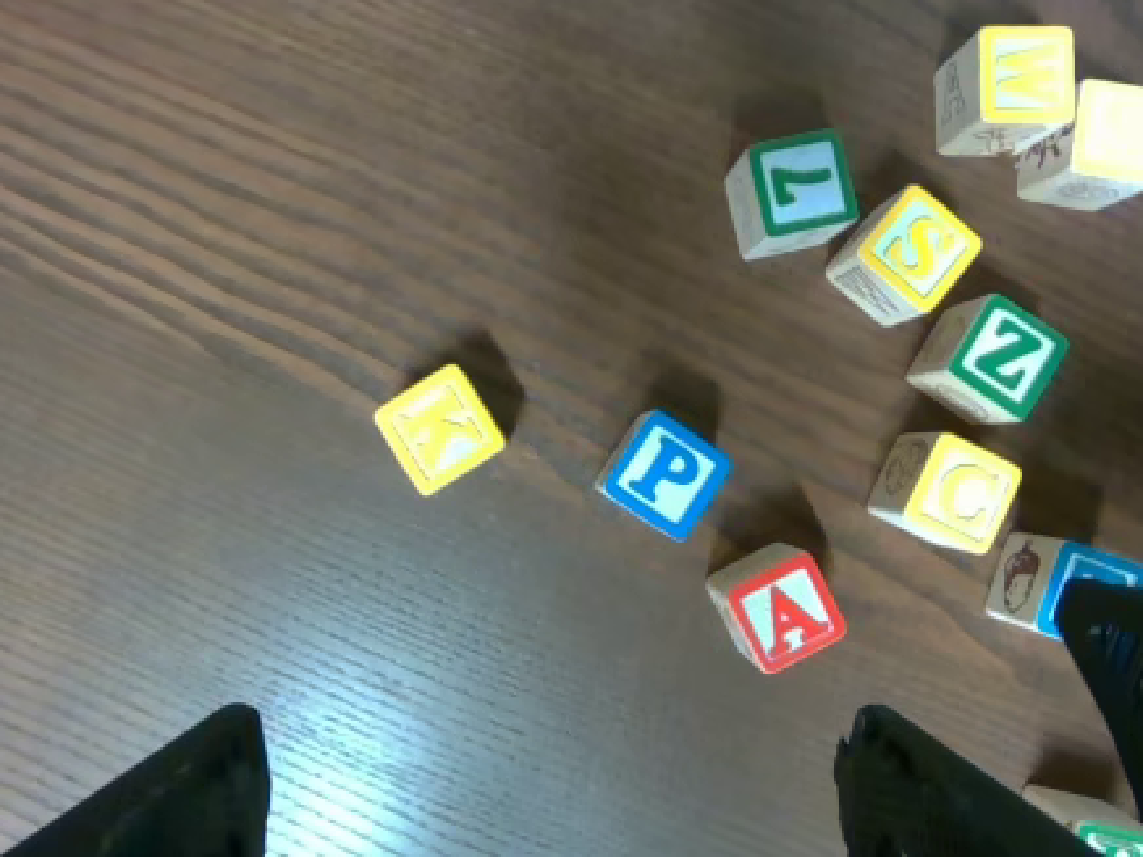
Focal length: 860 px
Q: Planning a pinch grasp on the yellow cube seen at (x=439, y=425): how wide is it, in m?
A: Looks like 0.029 m.
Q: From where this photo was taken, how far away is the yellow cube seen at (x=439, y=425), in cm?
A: 25.8 cm from the camera.
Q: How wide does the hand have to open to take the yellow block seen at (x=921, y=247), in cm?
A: I'd put it at 2.9 cm.
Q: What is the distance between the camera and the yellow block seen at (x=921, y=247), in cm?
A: Its depth is about 26.3 cm.
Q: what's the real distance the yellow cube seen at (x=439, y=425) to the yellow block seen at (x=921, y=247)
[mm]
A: About 159 mm apart.
